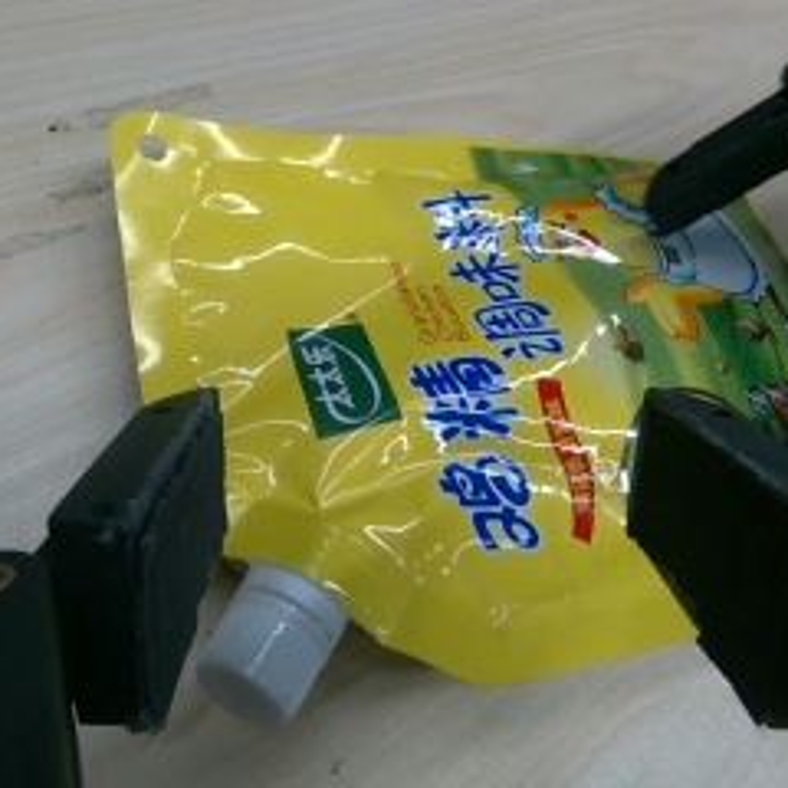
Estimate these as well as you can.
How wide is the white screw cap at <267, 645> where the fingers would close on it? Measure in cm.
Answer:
2.0 cm.
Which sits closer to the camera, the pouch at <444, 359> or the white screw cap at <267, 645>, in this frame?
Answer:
The white screw cap.
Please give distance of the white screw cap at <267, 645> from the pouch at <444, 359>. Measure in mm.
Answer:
74 mm.
